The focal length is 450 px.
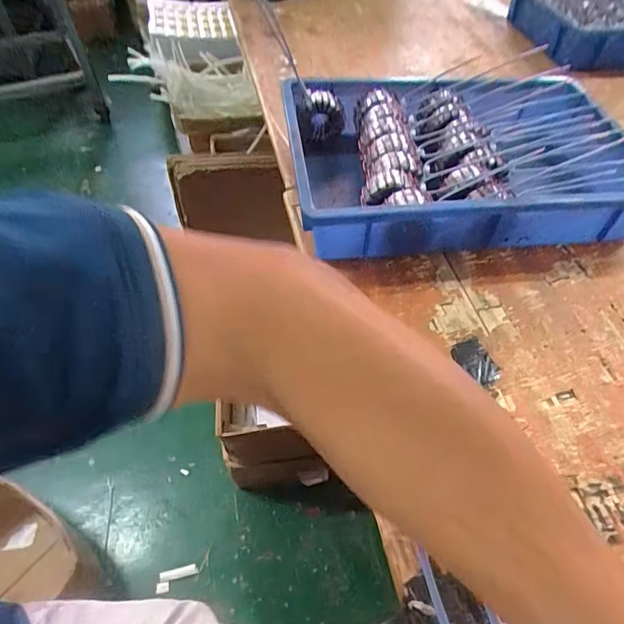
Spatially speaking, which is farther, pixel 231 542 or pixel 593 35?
pixel 231 542

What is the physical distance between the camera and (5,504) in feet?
3.387

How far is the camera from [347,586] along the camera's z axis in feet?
3.273

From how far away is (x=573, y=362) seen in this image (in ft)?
1.473

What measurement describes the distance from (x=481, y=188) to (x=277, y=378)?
425 mm

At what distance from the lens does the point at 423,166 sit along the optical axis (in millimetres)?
561

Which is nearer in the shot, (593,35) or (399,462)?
(399,462)

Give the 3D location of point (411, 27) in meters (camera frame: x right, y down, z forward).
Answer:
(0.291, -0.819, 1.345)

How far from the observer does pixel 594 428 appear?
1.319 ft

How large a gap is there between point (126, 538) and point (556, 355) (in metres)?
1.048

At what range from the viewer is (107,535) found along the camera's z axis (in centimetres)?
107.1

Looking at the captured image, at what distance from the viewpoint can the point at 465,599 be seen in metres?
0.316

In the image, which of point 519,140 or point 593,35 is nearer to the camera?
point 519,140

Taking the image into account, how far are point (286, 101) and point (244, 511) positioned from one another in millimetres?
914

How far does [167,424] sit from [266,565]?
420 millimetres

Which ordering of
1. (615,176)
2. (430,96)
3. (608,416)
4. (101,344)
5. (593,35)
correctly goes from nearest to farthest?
(101,344)
(608,416)
(615,176)
(430,96)
(593,35)

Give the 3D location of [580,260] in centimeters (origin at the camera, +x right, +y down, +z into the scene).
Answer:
(33.5, -6.3, 54.9)

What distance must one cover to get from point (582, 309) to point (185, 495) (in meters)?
1.002

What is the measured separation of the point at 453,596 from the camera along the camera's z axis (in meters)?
0.319

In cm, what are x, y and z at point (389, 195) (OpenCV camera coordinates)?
(8.7, -12.8, 50.8)

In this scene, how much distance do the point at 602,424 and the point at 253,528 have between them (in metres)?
0.901

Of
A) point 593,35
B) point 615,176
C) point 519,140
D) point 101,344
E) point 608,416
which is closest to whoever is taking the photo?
point 101,344

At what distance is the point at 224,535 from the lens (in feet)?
3.532
